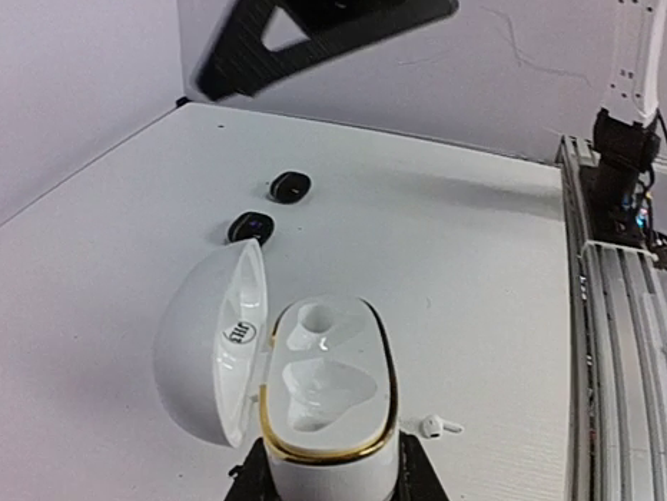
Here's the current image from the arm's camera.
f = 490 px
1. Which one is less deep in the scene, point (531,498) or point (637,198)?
point (531,498)
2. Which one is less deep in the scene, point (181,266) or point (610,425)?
point (610,425)
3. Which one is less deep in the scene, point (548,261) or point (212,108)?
point (548,261)
